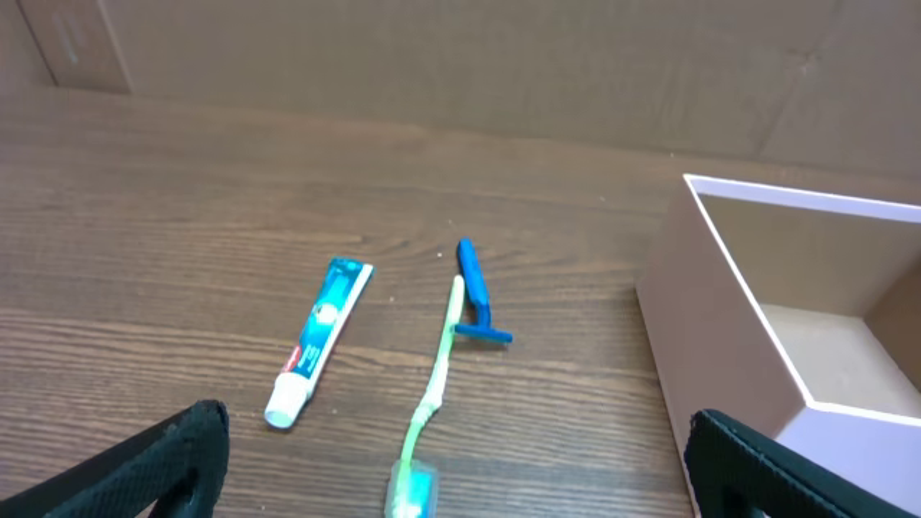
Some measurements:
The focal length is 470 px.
- If the gripper's lateral error is its position minus the toothpaste's, with leftward positive in the camera view, is that error negative or positive?
= negative
- In a sideways sweep starting at the far left edge of the camera view, does the gripper line up with the toothpaste after or before its current spot?
= before
